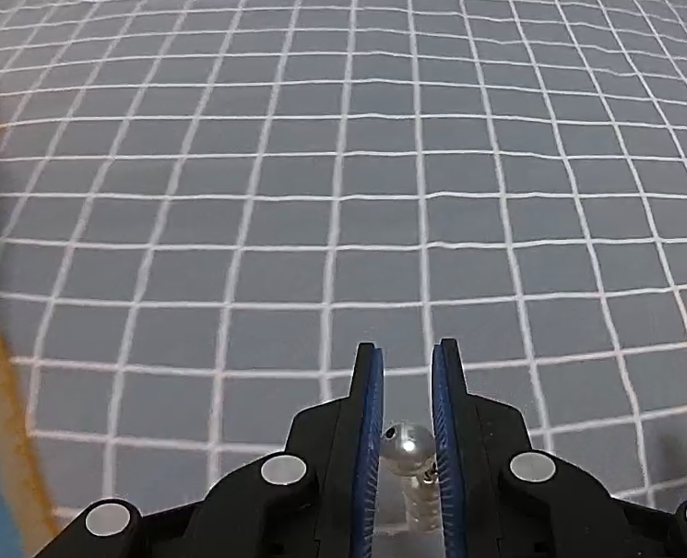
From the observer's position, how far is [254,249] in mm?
305

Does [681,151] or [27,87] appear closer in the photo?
[681,151]

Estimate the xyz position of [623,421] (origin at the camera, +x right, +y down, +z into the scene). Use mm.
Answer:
(135, 73, 249)

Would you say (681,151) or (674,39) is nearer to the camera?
(681,151)

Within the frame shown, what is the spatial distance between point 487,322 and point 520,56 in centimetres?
25.7

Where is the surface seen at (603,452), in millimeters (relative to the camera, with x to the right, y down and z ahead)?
(121, 85, 241)

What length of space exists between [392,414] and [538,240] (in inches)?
5.34

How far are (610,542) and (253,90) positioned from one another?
1.237 ft

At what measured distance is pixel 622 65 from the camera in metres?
0.42

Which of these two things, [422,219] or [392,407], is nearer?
[392,407]

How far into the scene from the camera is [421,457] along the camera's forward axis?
114 mm

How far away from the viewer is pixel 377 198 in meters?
0.33

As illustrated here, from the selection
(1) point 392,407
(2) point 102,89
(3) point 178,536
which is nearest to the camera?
(3) point 178,536

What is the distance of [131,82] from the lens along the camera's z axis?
38.9 cm

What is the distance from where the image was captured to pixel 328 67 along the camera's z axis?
0.40 meters

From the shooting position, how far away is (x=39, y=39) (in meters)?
0.43

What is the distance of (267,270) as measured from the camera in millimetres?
297

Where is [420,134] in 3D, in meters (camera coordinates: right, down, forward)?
(0.049, -0.095, 0.360)

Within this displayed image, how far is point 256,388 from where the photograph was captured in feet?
0.85

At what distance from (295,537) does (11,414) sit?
0.725 feet

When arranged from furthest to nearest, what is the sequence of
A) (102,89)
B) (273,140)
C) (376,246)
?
1. (102,89)
2. (273,140)
3. (376,246)

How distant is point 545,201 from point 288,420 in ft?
0.66

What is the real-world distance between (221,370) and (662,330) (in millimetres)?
232
